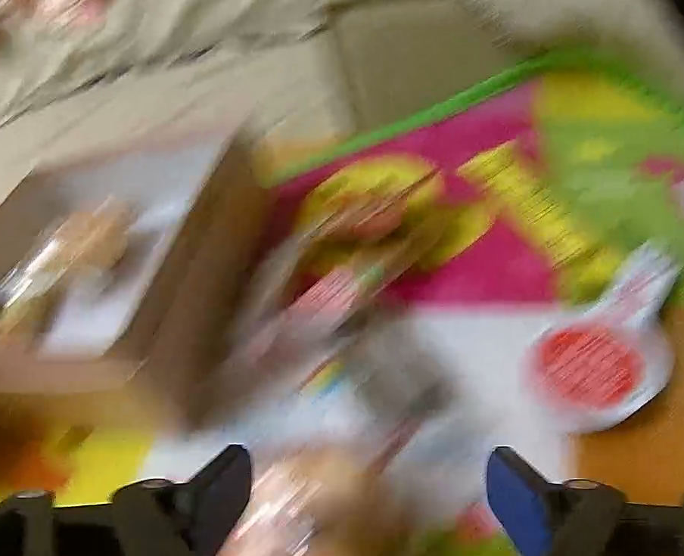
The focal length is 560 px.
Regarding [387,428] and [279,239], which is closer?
[387,428]

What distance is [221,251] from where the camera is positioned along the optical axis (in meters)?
0.306

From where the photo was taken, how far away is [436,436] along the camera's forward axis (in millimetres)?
227

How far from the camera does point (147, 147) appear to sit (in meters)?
0.372

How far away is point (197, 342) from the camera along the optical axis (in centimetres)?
26.8

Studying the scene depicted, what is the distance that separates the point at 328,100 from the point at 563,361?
21.59 inches

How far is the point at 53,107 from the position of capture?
104.4 cm

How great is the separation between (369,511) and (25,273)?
311 millimetres

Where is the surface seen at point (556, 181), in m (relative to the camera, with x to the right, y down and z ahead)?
(0.137, -0.064, 0.342)

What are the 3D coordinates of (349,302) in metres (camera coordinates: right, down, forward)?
(0.003, 0.012, 0.272)

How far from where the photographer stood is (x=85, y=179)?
389 mm

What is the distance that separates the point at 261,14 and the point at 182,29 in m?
0.174

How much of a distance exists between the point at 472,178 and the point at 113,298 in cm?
24.7

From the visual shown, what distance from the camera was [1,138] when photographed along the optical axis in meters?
1.043

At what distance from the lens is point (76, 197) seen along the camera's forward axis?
0.398 meters

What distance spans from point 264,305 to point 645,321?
0.186 meters

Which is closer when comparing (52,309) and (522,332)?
(522,332)

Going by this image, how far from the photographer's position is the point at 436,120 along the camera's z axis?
0.418 m

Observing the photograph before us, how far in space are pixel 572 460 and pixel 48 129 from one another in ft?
3.418

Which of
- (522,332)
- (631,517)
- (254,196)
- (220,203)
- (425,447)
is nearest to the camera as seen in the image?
(631,517)

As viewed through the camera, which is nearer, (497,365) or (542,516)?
(542,516)

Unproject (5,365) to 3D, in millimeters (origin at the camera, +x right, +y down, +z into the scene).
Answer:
(-162, 39, 234)

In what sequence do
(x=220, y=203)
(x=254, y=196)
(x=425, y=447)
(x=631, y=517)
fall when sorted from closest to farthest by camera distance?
1. (x=631, y=517)
2. (x=425, y=447)
3. (x=220, y=203)
4. (x=254, y=196)
